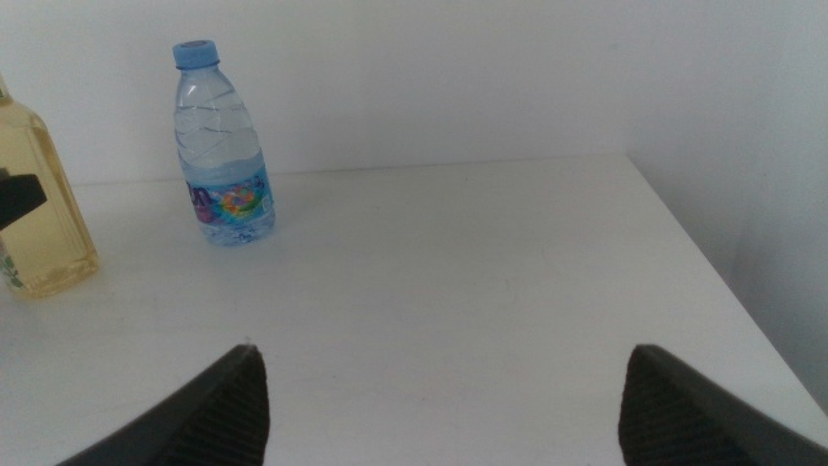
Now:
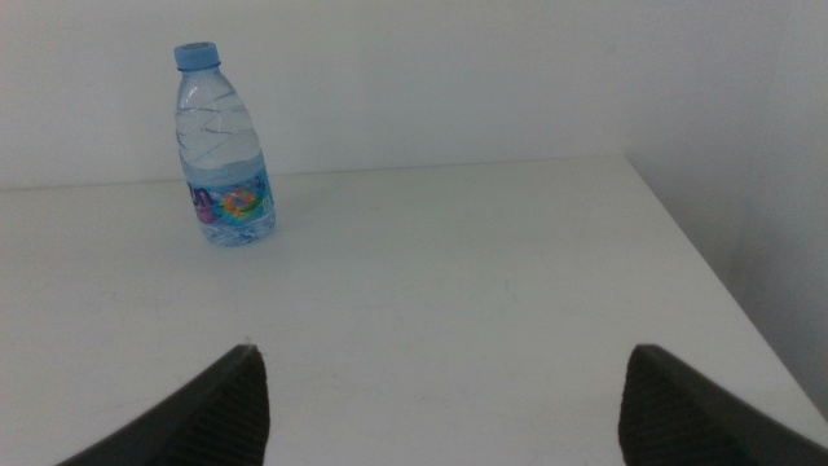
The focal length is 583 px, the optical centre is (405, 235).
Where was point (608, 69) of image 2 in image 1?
[609, 66]
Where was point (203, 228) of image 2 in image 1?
[202, 227]
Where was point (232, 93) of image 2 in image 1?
[231, 92]
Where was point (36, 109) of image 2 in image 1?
[35, 108]
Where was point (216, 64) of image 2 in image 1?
[215, 62]
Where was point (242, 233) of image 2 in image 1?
[241, 233]
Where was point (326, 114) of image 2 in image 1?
[326, 113]
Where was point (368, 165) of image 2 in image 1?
[368, 163]
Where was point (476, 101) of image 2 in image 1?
[477, 99]
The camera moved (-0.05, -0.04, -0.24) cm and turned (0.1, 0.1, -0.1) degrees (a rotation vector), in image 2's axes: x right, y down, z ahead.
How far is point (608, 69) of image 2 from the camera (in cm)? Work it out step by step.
In image 1: (609, 66)
Lens distortion: small
With the camera's turn undone = (609, 66) rotated by (-0.1, -0.1, 0.1) degrees = (608, 68)
Disparity in y = 68 - 69 = -1 px, too small to triangulate
Depth ~ 59.8 cm
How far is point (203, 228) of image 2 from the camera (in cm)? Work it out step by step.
In image 1: (202, 227)
Lens distortion: small
With the camera's turn undone = (202, 227) rotated by (-0.1, -0.1, 0.1) degrees = (201, 228)
Disparity in x = 201 - 203 = -2 px, too small to triangulate
Depth ~ 51.5 cm
